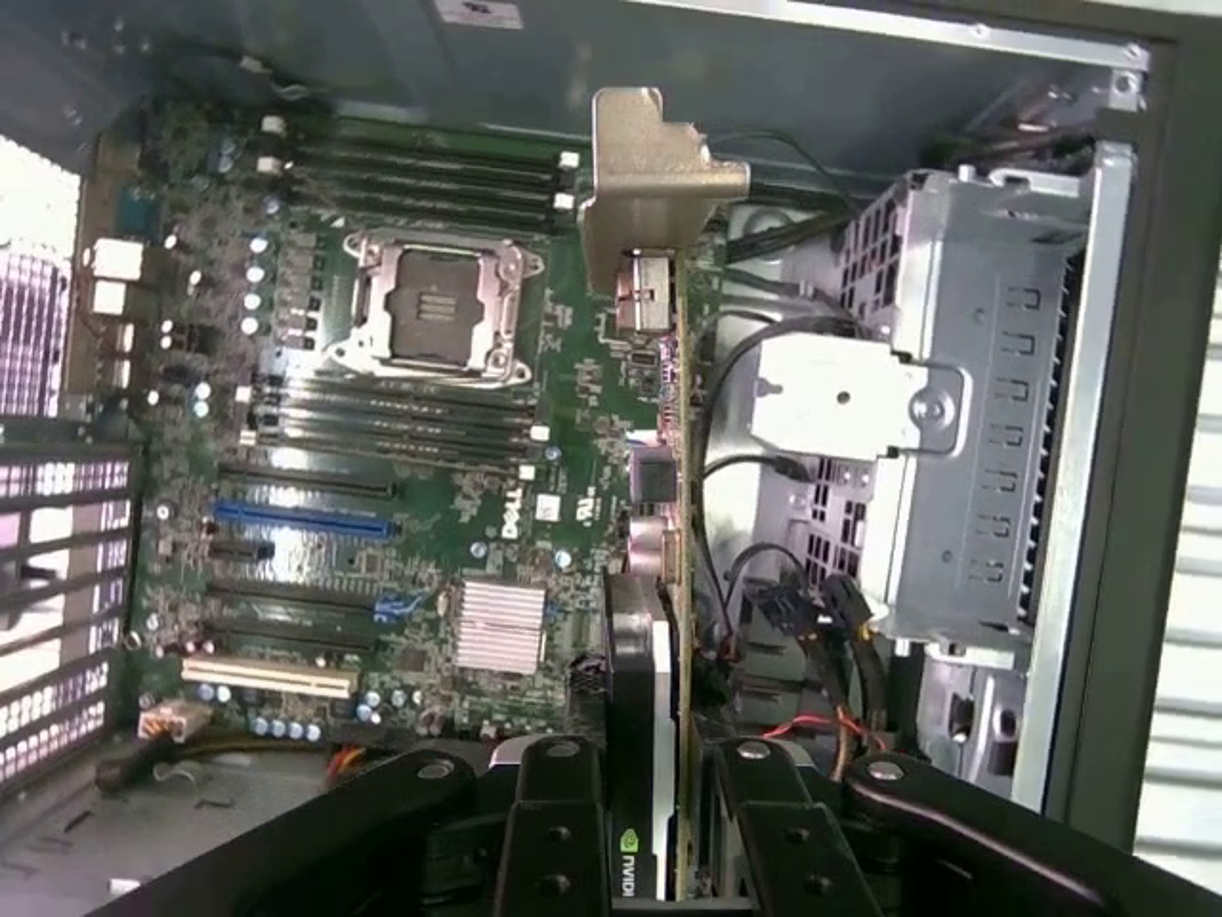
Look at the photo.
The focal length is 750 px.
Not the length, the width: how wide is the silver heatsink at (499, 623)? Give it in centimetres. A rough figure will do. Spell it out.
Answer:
Four centimetres
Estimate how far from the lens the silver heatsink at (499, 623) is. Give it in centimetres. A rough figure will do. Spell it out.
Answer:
Thirty-nine centimetres
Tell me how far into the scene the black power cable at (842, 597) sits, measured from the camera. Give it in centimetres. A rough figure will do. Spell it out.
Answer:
Thirty centimetres
